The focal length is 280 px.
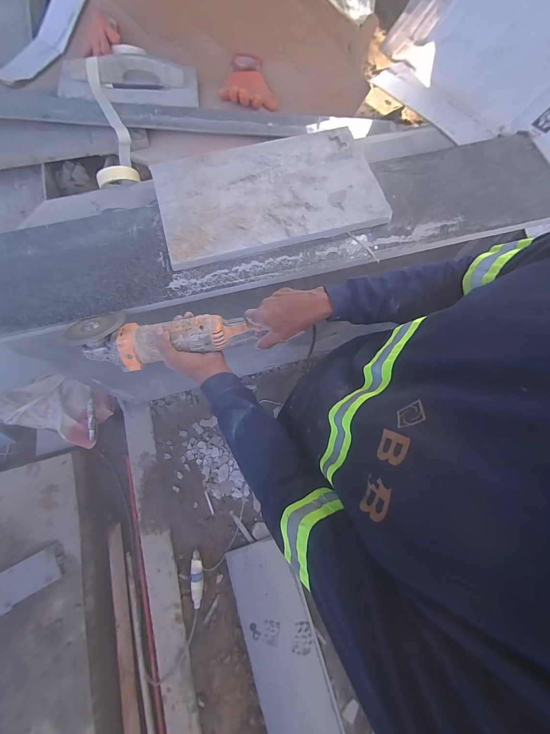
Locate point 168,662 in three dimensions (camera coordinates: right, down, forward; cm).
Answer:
(-43.5, 117.4, 109.1)

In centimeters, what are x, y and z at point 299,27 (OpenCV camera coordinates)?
(5.1, -80.9, 67.0)

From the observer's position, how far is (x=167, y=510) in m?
1.25

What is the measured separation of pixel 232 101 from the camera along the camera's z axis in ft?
2.27

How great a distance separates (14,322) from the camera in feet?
1.45

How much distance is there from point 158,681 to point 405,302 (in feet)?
5.25

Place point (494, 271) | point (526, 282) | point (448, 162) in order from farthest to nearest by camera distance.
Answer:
point (448, 162)
point (494, 271)
point (526, 282)

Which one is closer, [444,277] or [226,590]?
[444,277]

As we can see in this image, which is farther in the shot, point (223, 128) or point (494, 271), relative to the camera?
point (223, 128)

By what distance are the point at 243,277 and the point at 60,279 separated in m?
0.33

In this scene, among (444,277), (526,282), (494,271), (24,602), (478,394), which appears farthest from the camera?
(24,602)

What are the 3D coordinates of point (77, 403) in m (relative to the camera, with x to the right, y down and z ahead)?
(-0.920, 0.170, 1.211)

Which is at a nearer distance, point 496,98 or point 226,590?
point 496,98

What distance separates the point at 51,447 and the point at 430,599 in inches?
72.95

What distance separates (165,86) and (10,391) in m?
1.29

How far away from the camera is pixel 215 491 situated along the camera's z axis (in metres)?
1.29

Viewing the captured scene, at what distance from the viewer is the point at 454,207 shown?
588 millimetres

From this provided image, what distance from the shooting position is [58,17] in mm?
625

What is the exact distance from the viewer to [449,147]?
64.3 cm

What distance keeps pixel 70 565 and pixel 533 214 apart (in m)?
1.88

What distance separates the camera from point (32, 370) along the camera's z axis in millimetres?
1132

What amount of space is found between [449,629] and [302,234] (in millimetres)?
535

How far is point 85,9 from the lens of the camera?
62.6 cm
